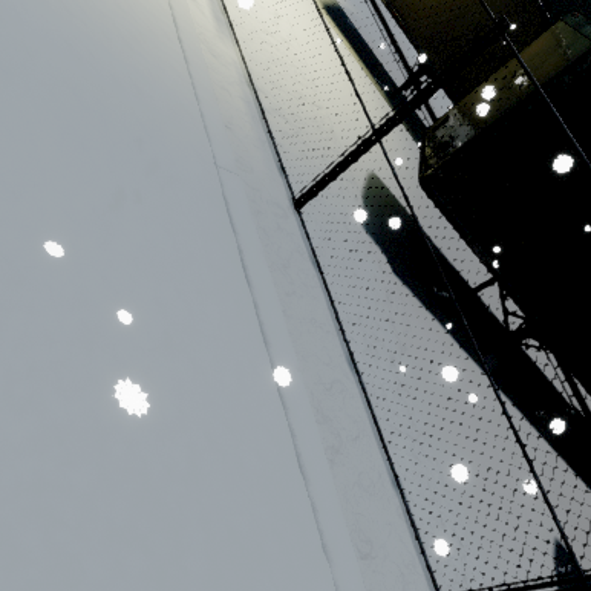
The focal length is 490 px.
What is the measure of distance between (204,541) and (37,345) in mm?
1632

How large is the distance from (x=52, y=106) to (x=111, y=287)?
1.72 meters

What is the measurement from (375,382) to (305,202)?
8.27 feet

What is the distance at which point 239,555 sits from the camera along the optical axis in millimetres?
3222

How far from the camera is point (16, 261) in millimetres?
3224

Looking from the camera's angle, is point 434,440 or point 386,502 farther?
point 434,440

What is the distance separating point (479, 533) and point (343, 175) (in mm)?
5946

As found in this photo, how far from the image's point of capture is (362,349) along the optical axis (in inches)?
240

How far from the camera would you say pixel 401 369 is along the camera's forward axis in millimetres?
6088

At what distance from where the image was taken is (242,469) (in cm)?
361

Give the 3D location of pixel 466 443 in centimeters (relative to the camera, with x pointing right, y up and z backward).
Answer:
(255, -222, -710)

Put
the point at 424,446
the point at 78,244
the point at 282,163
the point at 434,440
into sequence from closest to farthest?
the point at 78,244
the point at 424,446
the point at 434,440
the point at 282,163

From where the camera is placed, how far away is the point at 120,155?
14.7 feet

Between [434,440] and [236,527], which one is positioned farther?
[434,440]

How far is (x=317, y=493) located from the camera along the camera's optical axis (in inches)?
156

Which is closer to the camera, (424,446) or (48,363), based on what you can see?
(48,363)

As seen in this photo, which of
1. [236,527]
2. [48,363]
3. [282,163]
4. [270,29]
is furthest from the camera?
[270,29]

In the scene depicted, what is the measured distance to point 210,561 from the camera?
3.04 m

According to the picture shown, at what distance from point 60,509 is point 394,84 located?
16331 mm

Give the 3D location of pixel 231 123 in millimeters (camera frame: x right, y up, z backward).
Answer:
(-829, 2239, -6677)

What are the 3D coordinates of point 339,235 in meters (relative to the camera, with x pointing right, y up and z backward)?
(0.65, 0.86, -7.30)

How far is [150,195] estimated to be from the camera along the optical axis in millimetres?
4515

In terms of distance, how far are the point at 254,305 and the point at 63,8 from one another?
343 centimetres
